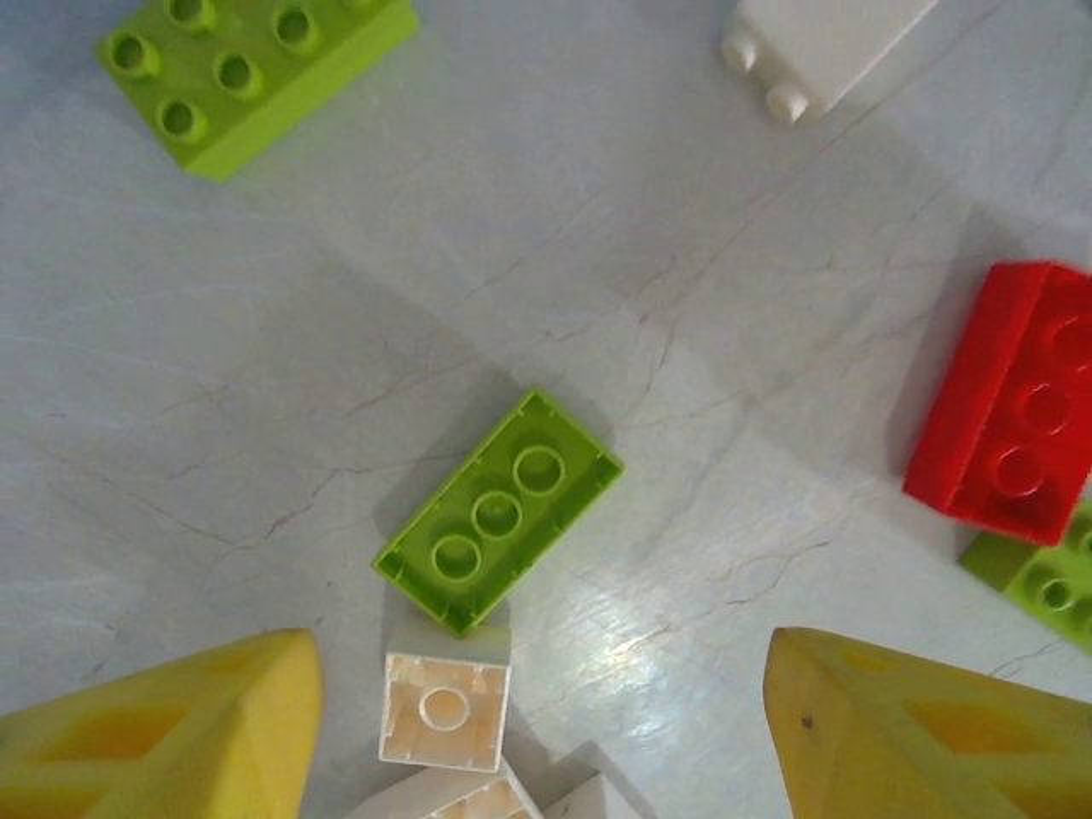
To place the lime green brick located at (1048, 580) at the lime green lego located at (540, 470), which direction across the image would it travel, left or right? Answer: left
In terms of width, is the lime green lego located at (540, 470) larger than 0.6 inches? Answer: Yes.
